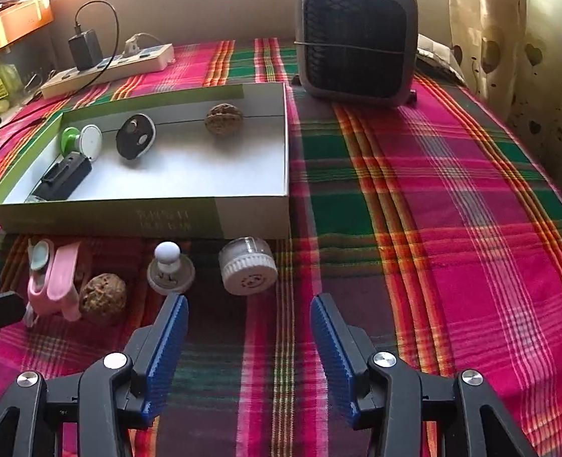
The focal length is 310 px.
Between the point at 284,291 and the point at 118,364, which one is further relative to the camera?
the point at 284,291

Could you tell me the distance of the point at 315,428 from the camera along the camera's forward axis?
11.3 centimetres

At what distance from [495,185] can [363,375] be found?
22.3 cm

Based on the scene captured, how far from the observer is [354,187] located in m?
0.21

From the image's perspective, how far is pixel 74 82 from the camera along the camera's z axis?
39.3 cm

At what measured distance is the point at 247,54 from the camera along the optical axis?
1.399ft

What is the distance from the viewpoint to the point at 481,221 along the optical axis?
0.19 meters

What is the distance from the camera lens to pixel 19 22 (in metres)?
0.33

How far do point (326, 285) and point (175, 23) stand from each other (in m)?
0.61

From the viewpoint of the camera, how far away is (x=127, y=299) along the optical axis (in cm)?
15.5

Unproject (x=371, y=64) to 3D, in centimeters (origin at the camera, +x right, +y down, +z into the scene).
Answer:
(8.7, -14.8, 24.7)

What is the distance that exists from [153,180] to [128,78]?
29.9cm

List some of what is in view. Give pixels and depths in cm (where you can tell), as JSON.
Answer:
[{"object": "heart-print curtain", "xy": [550, 11]}, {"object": "orange tray", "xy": [2, 23]}, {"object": "plaid tablecloth", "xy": [424, 197], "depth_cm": 20.3}, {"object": "grey fan heater", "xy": [357, 41], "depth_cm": 23.6}]

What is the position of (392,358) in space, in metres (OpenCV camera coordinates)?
(0.033, 0.037, 0.080)

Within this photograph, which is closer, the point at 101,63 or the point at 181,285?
the point at 181,285

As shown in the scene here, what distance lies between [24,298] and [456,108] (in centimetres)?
44.9

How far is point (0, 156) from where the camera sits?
28.0cm

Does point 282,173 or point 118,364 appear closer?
point 118,364
